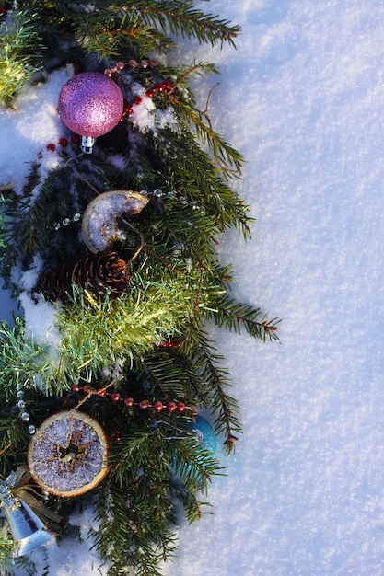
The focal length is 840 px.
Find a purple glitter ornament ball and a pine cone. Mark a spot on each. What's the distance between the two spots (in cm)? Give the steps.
Purple glitter ornament ball: at (90, 104), depth ≈ 76.4 cm
Pine cone: at (87, 277), depth ≈ 74.5 cm
Offset across the image ≈ 15.8 cm
Depth offset = 76.4 − 74.5 = 1.9 cm
Total distance = √(offset across the image² + depth offset²) = √(15.8² + 1.9²) = 15.9 cm
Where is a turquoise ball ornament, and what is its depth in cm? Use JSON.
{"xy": [203, 433], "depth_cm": 84.4}
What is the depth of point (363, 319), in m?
0.884
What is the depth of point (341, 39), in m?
0.876
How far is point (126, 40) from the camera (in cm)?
82.4
